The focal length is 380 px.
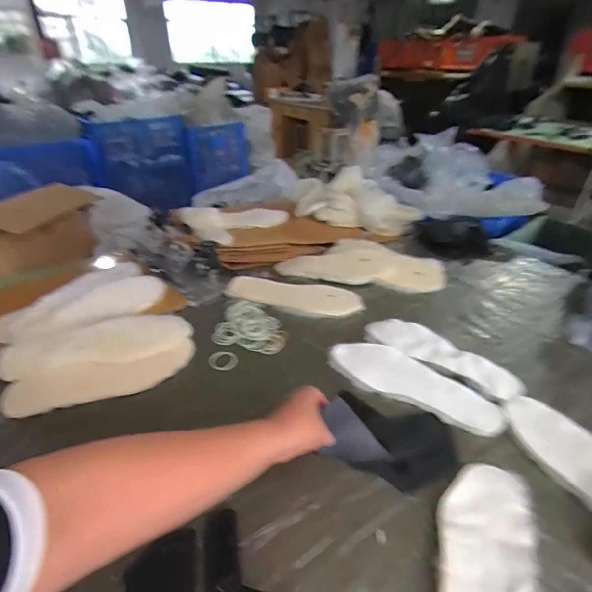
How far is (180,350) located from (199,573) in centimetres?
33.0

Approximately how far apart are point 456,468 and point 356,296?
39.4cm

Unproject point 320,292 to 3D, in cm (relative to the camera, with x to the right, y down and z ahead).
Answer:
(5.3, -0.8, 82.2)

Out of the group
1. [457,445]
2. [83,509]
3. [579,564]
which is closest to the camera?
[83,509]

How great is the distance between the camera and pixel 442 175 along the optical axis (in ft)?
3.972

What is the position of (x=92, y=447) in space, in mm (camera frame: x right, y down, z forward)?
(-175, 130, 325)

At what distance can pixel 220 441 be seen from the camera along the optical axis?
38.8 cm

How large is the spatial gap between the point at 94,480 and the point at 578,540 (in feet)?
1.709

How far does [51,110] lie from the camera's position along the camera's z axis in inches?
77.25

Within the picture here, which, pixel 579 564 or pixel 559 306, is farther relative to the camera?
pixel 559 306

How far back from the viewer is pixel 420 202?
125.3 cm

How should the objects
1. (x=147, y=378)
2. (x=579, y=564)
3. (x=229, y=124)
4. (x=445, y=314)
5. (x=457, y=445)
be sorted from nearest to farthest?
(x=579, y=564)
(x=457, y=445)
(x=147, y=378)
(x=445, y=314)
(x=229, y=124)

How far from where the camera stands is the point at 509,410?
1.859 ft

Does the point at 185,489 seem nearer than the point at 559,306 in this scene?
Yes

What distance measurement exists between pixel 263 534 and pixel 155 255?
25.49 inches

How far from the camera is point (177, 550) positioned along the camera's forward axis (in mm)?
407

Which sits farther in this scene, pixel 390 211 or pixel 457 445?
pixel 390 211

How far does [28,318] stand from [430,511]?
28.99 inches

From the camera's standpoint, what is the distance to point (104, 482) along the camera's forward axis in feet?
1.019

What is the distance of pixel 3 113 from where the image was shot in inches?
74.63

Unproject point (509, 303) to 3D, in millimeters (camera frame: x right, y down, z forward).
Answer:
(478, 17, 845)

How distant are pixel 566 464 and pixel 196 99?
260.5 centimetres

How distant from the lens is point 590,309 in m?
0.754
